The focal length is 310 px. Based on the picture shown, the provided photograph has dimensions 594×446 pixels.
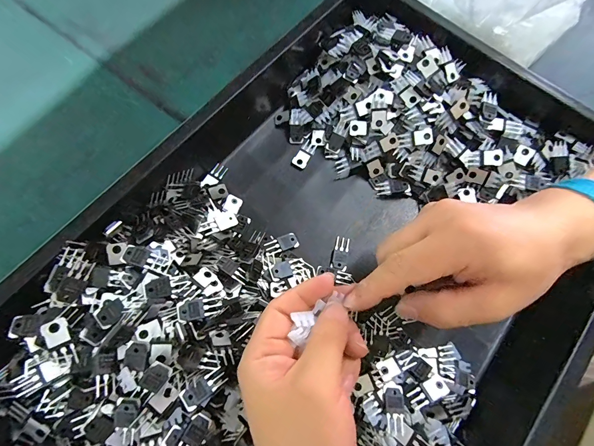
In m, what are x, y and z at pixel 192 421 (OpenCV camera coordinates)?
(-0.078, 0.147, 0.229)

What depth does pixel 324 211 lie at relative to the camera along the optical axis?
0.330m

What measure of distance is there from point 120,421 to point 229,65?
37.5 centimetres

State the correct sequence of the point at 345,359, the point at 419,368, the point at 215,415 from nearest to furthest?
the point at 345,359 < the point at 215,415 < the point at 419,368

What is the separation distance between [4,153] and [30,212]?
0.089 metres

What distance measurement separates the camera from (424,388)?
0.867 ft

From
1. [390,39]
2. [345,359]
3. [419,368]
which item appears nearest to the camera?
[345,359]

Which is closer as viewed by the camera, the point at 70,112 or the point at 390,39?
the point at 390,39

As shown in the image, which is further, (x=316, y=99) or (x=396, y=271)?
(x=316, y=99)

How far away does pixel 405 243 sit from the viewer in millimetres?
202

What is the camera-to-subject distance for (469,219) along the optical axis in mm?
179

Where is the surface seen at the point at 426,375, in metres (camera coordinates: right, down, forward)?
(0.114, 0.134, 0.271)

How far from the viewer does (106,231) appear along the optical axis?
0.244m

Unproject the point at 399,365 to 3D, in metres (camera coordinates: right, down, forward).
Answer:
(0.090, 0.125, 0.271)

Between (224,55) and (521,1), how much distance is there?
0.326 metres

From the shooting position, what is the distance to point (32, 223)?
311 mm

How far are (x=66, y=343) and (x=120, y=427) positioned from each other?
0.231ft

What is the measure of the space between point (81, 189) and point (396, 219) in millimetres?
334

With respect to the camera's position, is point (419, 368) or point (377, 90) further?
point (377, 90)

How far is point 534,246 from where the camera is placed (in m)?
0.176

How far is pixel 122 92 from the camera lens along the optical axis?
1.187 ft

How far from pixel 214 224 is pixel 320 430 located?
20.3 centimetres

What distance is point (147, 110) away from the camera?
1.173 ft
